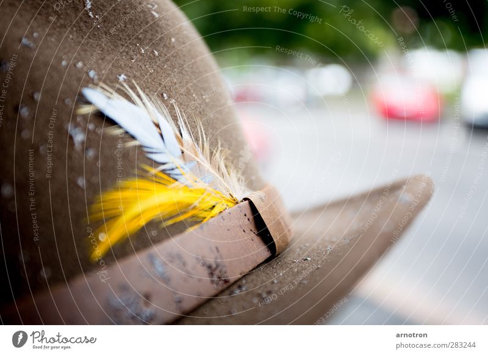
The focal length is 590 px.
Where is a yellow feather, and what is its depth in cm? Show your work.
Pixel: (153, 207)
Edges: (93, 219), (236, 199)
Size in the image = √((236 − 93)² + (219 − 199)²) = 144 px
True size ≈ 5.3 cm
Distance = focal length × true size ÷ size in the image = 590 × 5.3 ÷ 144 = 21.7 cm
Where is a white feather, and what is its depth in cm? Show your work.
Pixel: (166, 139)
Edges: (86, 88), (246, 194)
Size in the image = √((246 − 86)² + (194 − 88)²) = 192 px
True size ≈ 7.0 cm
Distance = focal length × true size ÷ size in the image = 590 × 7.0 ÷ 192 = 21.5 cm
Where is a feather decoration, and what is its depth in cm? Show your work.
Pixel: (171, 174)
Edges: (104, 85), (193, 227)
Size in the image = √((193 − 104)² + (227 − 85)²) = 168 px
True size ≈ 6.2 cm
Distance = focal length × true size ÷ size in the image = 590 × 6.2 ÷ 168 = 21.8 cm
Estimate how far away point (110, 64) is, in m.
0.209
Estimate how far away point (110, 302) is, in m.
0.209
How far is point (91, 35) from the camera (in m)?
0.209
